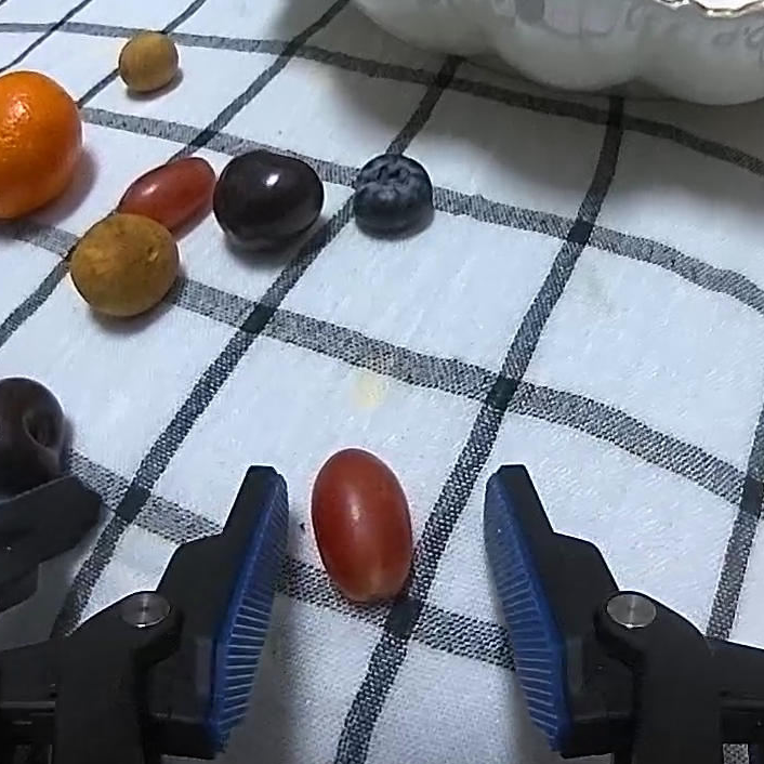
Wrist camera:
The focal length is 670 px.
If an object sitting exactly at the photo's centre swapped places with the cherry at (9, 433), which way would the cherry at (9, 433) move, right or left?
right

Would moving the cherry at (9, 433) leftward in the camera view bring it horizontally closer to the red grape tomato at (360, 538)?
no

